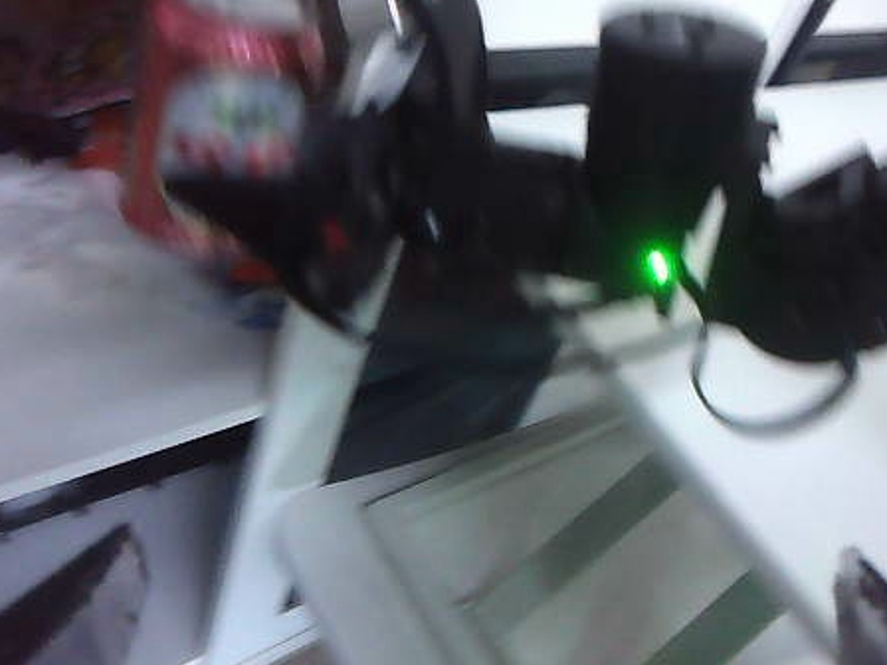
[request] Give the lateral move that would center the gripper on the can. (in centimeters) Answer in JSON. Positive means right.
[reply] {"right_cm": -11.6}
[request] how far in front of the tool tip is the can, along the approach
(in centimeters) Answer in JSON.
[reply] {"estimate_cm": 24.2}
